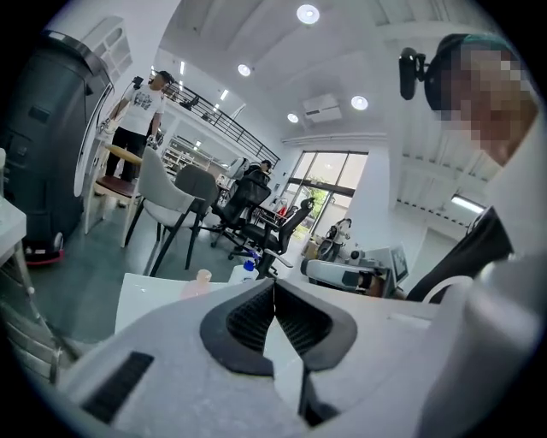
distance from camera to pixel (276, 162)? I'd estimate 277.4 inches.
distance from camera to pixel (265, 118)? I'd estimate 223.5 inches.
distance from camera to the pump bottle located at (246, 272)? I'd estimate 13.0 inches.
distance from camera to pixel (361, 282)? I'd estimate 6.1 inches.
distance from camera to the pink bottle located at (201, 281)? I'd estimate 9.6 inches.
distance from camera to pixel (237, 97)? I'd estimate 179.9 inches.
